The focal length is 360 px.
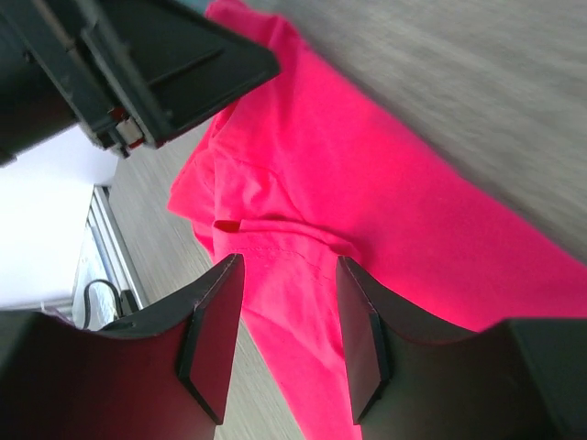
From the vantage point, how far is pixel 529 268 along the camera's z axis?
140 millimetres

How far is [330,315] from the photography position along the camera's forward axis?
198mm

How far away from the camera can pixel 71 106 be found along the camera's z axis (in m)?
0.14

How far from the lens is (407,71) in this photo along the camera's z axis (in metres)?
0.18

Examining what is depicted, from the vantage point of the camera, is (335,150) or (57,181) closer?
(335,150)

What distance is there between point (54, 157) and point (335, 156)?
49.9 cm

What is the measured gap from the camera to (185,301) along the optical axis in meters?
0.09

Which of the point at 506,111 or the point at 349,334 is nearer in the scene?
the point at 349,334

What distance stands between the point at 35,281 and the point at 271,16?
667 millimetres

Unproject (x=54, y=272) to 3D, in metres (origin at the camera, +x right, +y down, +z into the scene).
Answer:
(-0.442, 0.098, 0.653)

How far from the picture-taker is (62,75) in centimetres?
13.4

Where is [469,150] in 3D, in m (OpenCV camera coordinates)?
(0.079, -0.031, 0.162)

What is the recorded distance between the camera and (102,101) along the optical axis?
0.14 m

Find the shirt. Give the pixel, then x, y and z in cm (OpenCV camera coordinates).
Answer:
(367, 203), at (3.8, -0.9, 18.7)

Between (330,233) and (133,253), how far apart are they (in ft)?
1.18

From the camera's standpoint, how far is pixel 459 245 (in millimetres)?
158

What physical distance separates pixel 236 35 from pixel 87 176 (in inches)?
19.72

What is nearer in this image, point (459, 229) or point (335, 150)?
point (459, 229)
